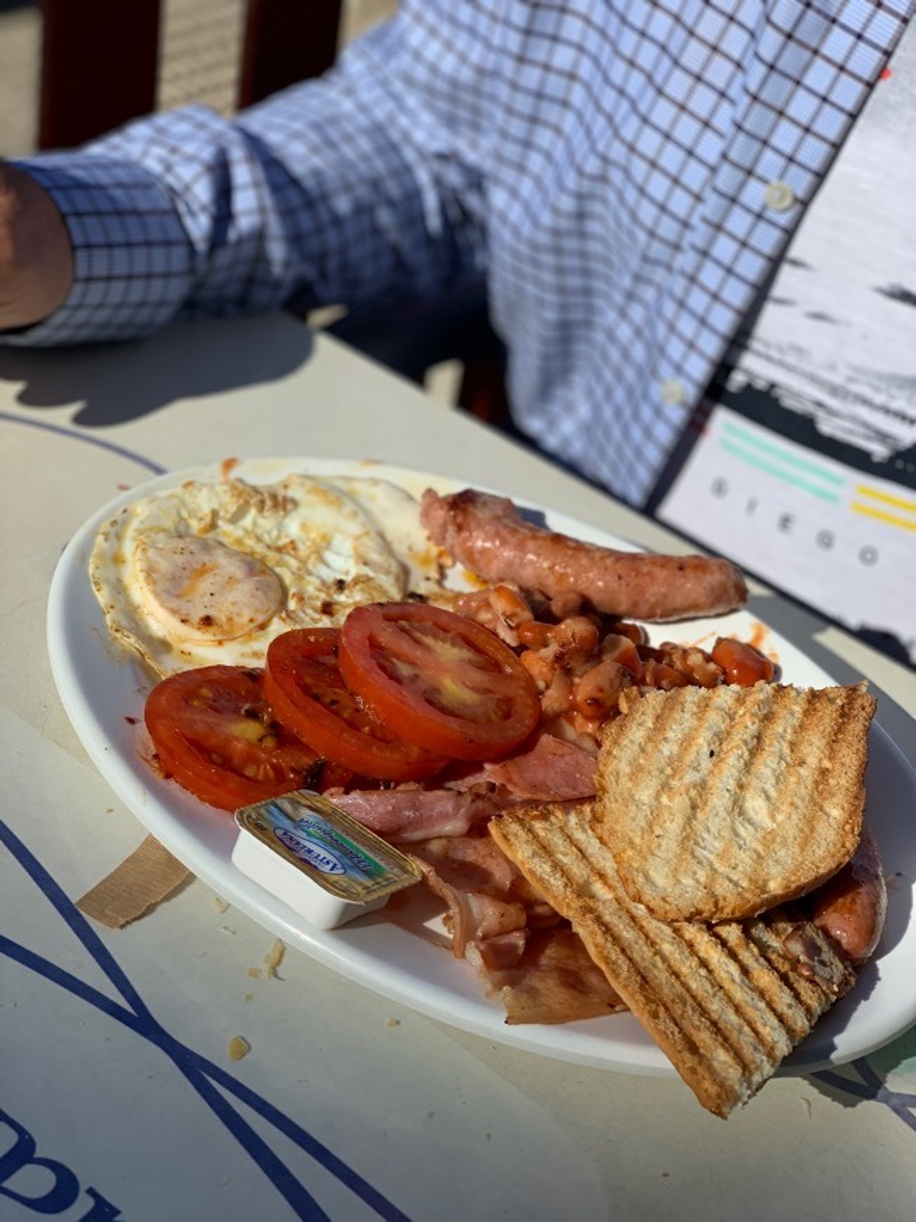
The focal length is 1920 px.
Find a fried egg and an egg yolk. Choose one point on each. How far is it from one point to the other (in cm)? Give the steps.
Fried egg: pixel (253, 565), depth ≈ 61.2 cm
Egg yolk: pixel (204, 587), depth ≈ 59.8 cm
Gap across the image ≈ 1.6 cm
Depth gap = 61.2 − 59.8 = 1.4 cm
Straight-line distance = √(gap across the image² + depth gap²) = √(1.6² + 1.4²) = 2.1 cm
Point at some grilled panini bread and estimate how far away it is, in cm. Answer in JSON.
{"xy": [683, 962], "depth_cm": 50.3}
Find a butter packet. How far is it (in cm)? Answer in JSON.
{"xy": [318, 858], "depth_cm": 50.2}
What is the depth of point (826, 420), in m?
0.776
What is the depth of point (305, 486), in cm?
64.9
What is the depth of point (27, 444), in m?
0.695
